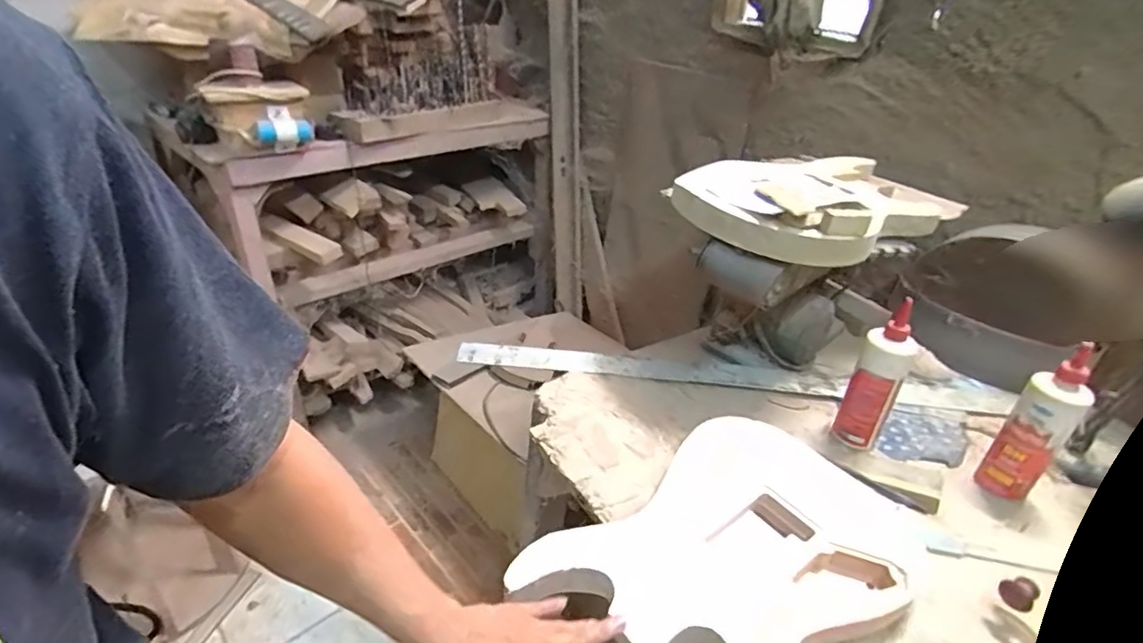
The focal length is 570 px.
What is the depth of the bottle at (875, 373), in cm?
84.9
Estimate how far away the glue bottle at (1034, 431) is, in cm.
77.3
